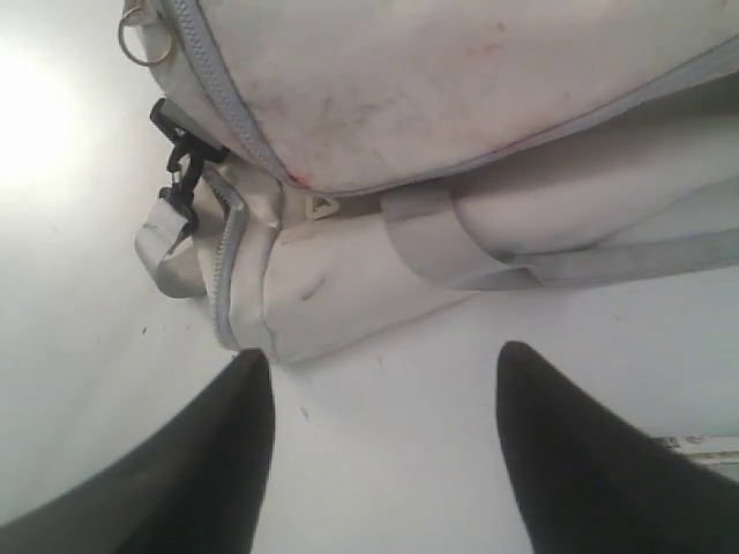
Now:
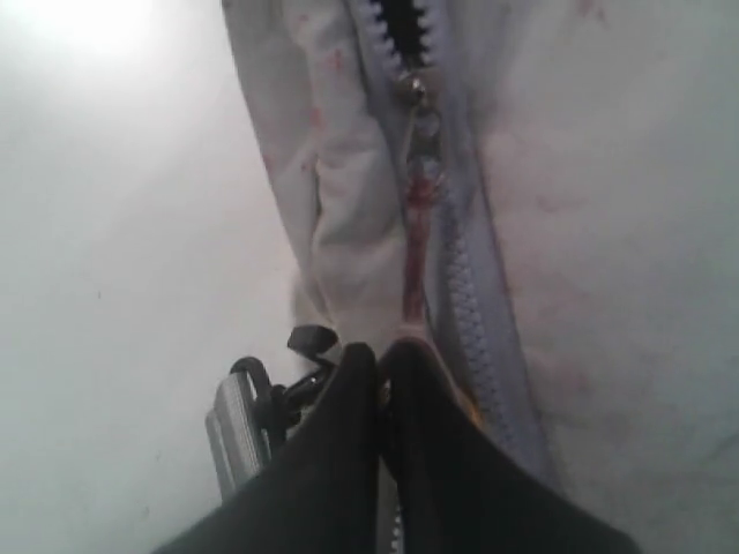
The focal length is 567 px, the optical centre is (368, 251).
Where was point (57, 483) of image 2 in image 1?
[33, 343]
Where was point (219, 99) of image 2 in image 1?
[125, 107]
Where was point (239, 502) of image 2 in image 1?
on the gripper
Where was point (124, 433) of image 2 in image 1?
[77, 302]
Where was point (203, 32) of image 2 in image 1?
[112, 72]
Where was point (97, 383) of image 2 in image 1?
[56, 281]
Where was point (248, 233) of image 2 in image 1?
[150, 175]
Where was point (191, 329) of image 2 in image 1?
[117, 235]
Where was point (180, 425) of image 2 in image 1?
[115, 287]
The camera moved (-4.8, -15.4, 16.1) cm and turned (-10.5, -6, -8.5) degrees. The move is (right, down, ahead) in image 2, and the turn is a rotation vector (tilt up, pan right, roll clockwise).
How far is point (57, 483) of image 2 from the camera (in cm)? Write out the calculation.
Same point in image 1: (33, 343)
Lens distortion: small
Without the rotation = (33, 343) rotated by (10.5, 6, 8.5) degrees = (108, 193)
Parallax in y = 193 − 483 = -290 px
Pixels from centre = 193 − 251 = -58 px
Depth = (focal length × move down − pixels from centre × move ahead) / parallax = (567 × (-15.4) − (-58) × 16.1) / (-290) = (-8731.8 − (-933.8)) / (-290) = -7798 / (-290) = 26.9 cm
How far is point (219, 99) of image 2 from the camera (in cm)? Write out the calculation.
Same point in image 1: (125, 107)
Lens distortion: small
Without the rotation = (125, 107) rotated by (10.5, 6, 8.5) degrees = (210, -34)
Parallax in y = -34 − 99 = -133 px
Pixels from centre = -34 − 251 = -285 px
Depth = (focal length × move down − pixels from centre × move ahead) / parallax = (567 × (-15.4) − (-285) × 16.1) / (-133) = (-8731.8 − (-4588.5)) / (-133) = -4143.3 / (-133) = 31.2 cm
